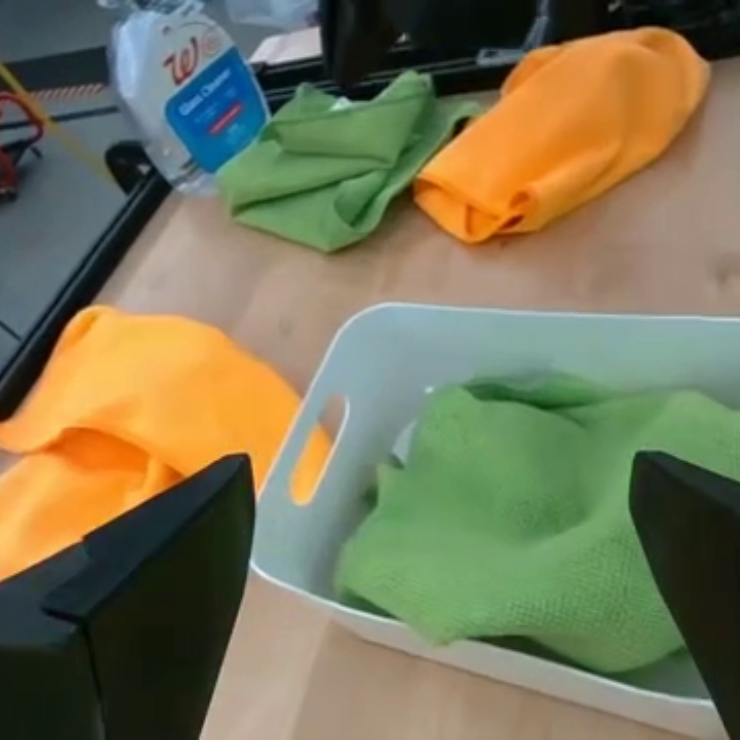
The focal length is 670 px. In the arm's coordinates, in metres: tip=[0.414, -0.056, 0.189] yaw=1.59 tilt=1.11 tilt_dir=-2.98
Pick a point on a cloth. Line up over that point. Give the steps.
Cloth: pixel (603, 93)
Going straight down, the gripper lands: below the picture
Error right in the picture: about 0.103 m
Error up in the picture: about 0.362 m
Picture right, in the arm's axes = (cos(yaw), sin(yaw)) = (cos(1.59), sin(1.59)) = (-0.019, 1.000)
Picture up, in the arm's axes = (-sin(yaw), cos(yaw)) = (-1.000, -0.019)
Move = error right * picture right + error up * picture up = 0.103 * (-0.019, 1.000) + 0.362 * (-1.000, -0.019) = (-0.364, 0.096) m
New position = tip + move = (0.414, -0.056) + (-0.364, 0.096) = (0.050, 0.040) m
Length of the move = sqrt((-0.364)^2 + 0.096^2) = 0.376 m
Already lined up (within 0.02 m)? 0.376 >= 0.02, so no
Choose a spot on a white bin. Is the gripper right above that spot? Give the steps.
White bin: pixel (405, 350)
Going straight down, the gripper lands: below the picture
Error right in the picture: about -0.034 m
Error up in the picture: about 0.167 m
Picture right, in the arm's axes = (cos(yaw), sin(yaw)) = (cos(1.59), sin(1.59)) = (-0.019, 1.000)
Picture up, in the arm's axes = (-sin(yaw), cos(yaw)) = (-1.000, -0.019)
Move = error right * picture right + error up * picture up = -0.034 * (-0.019, 1.000) + 0.167 * (-1.000, -0.019) = (-0.166, -0.037) m
New position = tip + move = (0.414, -0.056) + (-0.166, -0.037) = (0.248, -0.093) m
Length of the move = sqrt((-0.166)^2 + (-0.037)^2) = 0.170 m
Lined up (within 0.02 m)? 0.170 >= 0.02, so no
